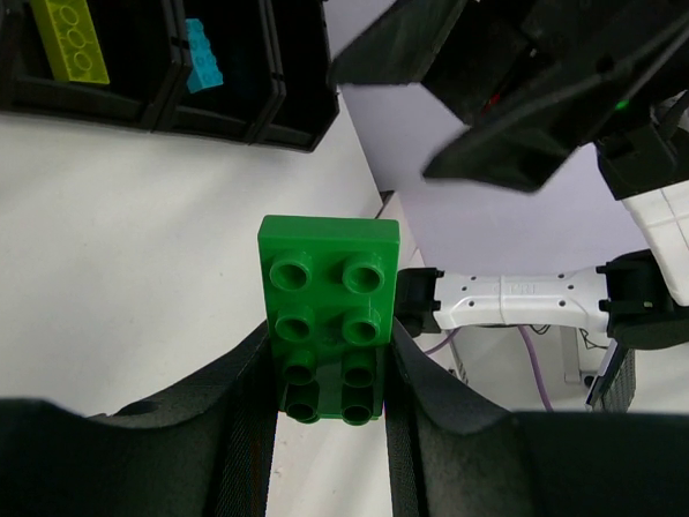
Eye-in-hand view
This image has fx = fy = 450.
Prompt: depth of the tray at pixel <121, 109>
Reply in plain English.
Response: I'd say 0.349 m.

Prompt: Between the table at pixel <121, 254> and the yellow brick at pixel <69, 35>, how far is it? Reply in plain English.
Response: The distance is about 0.167 m.

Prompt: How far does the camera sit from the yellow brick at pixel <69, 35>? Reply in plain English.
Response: 0.336 m from the camera.

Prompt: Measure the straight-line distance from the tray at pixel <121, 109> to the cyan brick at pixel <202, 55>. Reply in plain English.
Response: About 0.129 m, straight-line.

